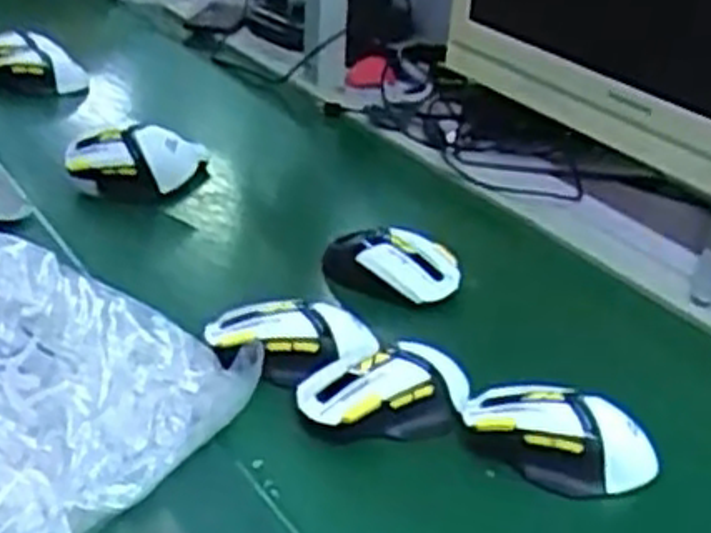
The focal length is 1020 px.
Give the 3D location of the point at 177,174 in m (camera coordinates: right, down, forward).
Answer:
(-0.176, -0.091, 1.013)

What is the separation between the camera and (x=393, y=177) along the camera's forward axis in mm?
1198

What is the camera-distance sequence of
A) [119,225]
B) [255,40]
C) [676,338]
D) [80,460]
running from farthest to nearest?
1. [255,40]
2. [119,225]
3. [676,338]
4. [80,460]

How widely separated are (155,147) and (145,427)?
0.46 m

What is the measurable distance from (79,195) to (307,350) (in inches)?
16.38

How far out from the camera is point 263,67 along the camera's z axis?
148.5 cm

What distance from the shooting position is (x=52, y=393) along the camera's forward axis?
615 millimetres

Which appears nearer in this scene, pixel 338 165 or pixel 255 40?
pixel 338 165

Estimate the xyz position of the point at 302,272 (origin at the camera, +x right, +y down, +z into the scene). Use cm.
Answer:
(-4.8, 0.5, 92.9)

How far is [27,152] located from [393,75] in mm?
492

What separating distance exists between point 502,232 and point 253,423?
0.47 metres

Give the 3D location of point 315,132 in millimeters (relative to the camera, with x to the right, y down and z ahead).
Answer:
(-52, -175, 1335)

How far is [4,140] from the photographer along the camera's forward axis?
1130mm

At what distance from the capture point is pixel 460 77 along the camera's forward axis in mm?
1198

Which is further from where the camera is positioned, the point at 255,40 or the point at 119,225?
the point at 255,40

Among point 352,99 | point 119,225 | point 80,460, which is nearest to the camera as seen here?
point 80,460

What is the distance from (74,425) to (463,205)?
60.3 centimetres

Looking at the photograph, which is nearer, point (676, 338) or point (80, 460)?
point (80, 460)

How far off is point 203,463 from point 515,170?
1.910 ft

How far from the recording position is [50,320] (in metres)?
0.68

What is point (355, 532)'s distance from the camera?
1.925 feet

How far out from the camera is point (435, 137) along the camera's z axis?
1.14 metres

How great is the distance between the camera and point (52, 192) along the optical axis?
1046mm
